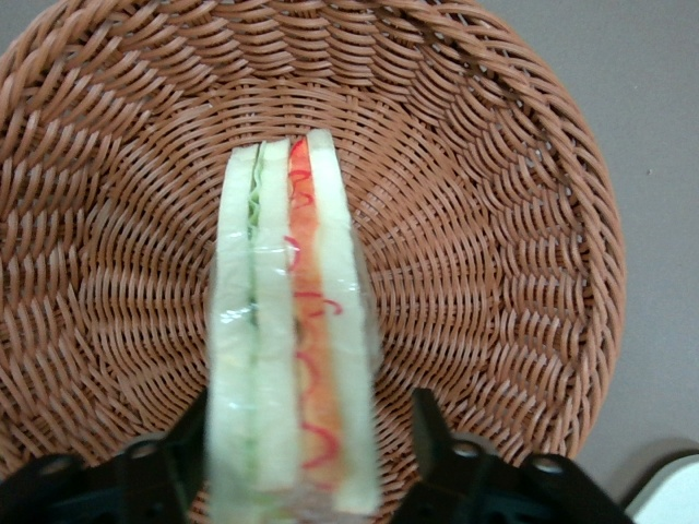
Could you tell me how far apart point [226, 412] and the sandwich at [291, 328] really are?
0.032m.
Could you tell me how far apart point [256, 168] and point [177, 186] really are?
0.060m.
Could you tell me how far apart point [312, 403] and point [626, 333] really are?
0.208m.
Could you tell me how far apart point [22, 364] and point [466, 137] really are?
0.237m.
